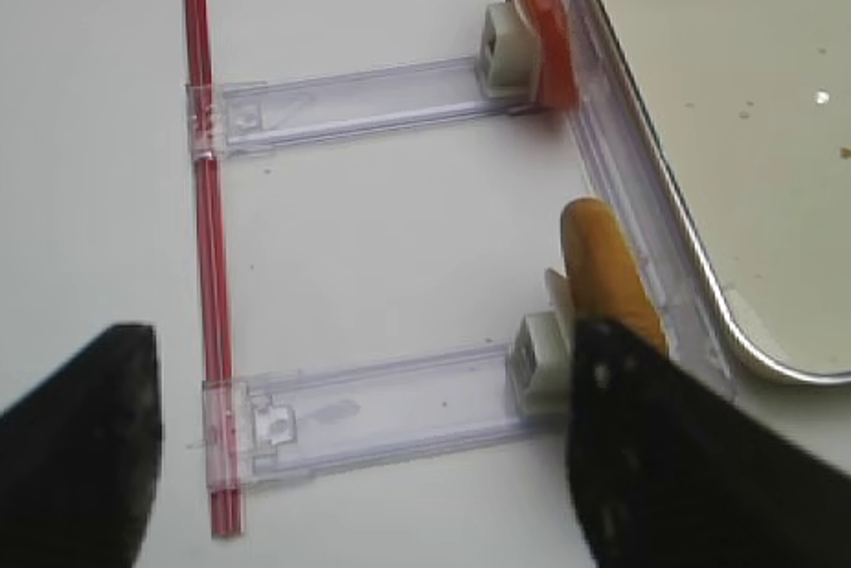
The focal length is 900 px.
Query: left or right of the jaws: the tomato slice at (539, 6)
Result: Right.
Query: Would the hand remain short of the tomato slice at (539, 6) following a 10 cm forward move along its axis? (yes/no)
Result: Yes.
